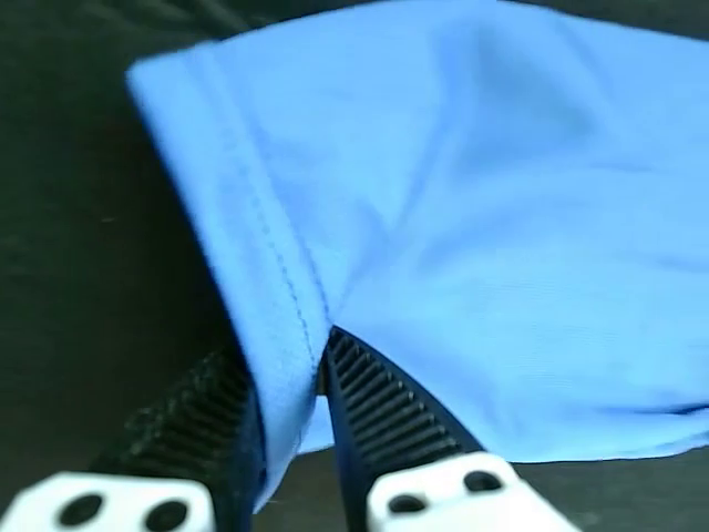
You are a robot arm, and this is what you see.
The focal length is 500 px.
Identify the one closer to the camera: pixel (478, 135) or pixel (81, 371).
pixel (478, 135)

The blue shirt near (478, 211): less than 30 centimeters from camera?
yes

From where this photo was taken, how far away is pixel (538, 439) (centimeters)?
18 centimeters

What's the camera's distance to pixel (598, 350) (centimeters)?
18 centimeters

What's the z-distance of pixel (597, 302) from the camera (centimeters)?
17 centimeters

